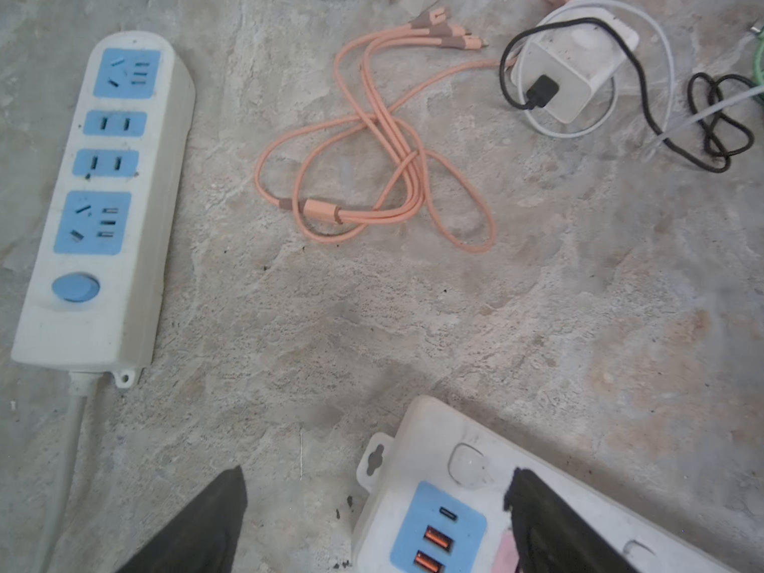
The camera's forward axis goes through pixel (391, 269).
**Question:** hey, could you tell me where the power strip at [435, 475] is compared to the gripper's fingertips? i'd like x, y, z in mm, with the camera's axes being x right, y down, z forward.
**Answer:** (27, 28, 61)

